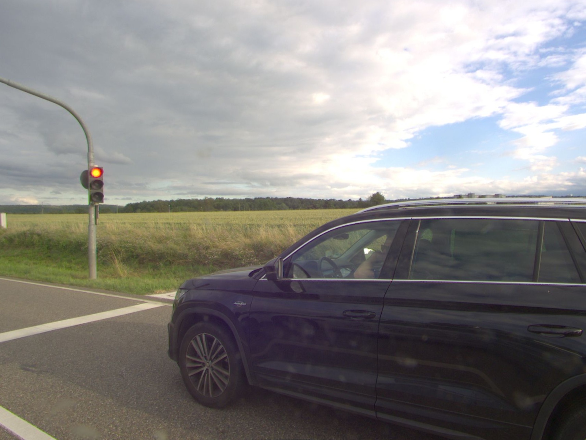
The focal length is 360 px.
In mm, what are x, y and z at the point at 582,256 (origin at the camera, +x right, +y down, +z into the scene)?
(1565, 188, 1948)

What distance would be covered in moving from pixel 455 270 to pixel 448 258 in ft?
0.38

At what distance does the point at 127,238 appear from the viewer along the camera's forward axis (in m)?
15.8

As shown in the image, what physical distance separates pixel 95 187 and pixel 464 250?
38.4 feet

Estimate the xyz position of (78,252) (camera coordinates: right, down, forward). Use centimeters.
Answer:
(-1062, 153, 1775)

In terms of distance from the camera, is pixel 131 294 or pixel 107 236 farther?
pixel 107 236

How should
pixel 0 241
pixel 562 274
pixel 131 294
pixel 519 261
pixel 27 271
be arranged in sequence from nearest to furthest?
1. pixel 562 274
2. pixel 519 261
3. pixel 131 294
4. pixel 27 271
5. pixel 0 241

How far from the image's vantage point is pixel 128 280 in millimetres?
10109

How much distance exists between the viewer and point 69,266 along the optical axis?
15745 millimetres

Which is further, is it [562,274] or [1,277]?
[1,277]

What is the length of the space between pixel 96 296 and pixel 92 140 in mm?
5710

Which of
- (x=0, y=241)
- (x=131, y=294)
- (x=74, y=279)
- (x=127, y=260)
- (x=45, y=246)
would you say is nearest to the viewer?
(x=131, y=294)

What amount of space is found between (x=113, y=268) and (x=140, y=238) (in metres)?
1.65

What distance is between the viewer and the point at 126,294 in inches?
328

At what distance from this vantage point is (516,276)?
2.08 metres

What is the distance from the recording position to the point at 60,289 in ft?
29.5

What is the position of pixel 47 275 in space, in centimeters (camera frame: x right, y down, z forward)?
(-768, 168, 1117)

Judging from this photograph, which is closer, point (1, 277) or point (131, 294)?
point (131, 294)

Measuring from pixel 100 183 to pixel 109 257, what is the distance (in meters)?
5.62

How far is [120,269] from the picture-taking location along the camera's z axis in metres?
12.3

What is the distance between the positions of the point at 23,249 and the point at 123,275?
506 inches

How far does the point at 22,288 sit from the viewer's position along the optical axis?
9249 mm

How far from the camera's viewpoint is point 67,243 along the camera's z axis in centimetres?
1878
